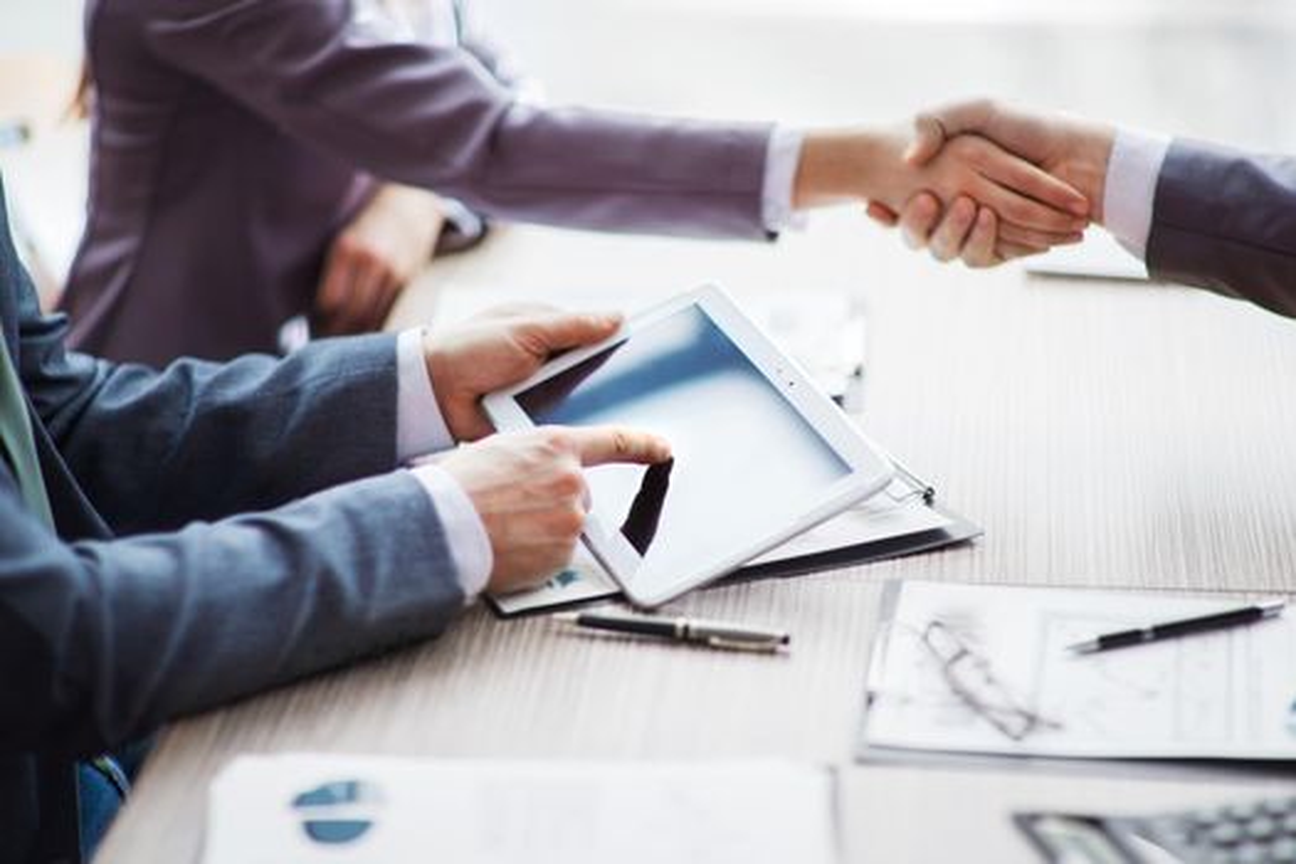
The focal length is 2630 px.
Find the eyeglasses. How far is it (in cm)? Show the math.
Position in the image: (981, 685)
Opposite edges: (924, 630), (1033, 731)
Apparent size = √((1033 - 924)² + (731 - 630)²) = 149 px
Real size ≈ 8.5 cm
Distance from the camera = focal length · real size / apparent size = 2630 · 8.5 / 149 = 150.0 cm
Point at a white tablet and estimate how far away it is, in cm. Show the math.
Position in the image: (712, 435)
Opposite edges: (490, 396), (870, 494)
Apparent size = √((870 - 490)² + (494 - 396)²) = 392 px
Real size ≈ 24.8 cm
Distance from the camera = focal length · real size / apparent size = 2630 · 24.8 / 392 = 166.4 cm
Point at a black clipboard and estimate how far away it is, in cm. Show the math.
Position in the image: (818, 559)
Opposite edges: (502, 618), (966, 519)
Apparent size = √((966 - 502)² + (618 - 519)²) = 474 px
Real size ≈ 29.5 cm
Distance from the camera = focal length · real size / apparent size = 2630 · 29.5 / 474 = 163.7 cm
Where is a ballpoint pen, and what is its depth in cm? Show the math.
Position in the image: (685, 630)
Opposite edges: (554, 615), (791, 643)
Apparent size = √((791 - 554)² + (643 - 615)²) = 239 px
Real size ≈ 14.0 cm
Distance from the camera = focal length · real size / apparent size = 2630 · 14.0 / 239 = 154.1 cm
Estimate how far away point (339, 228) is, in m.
2.231
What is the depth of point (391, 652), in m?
1.555
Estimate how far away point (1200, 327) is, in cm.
188.4
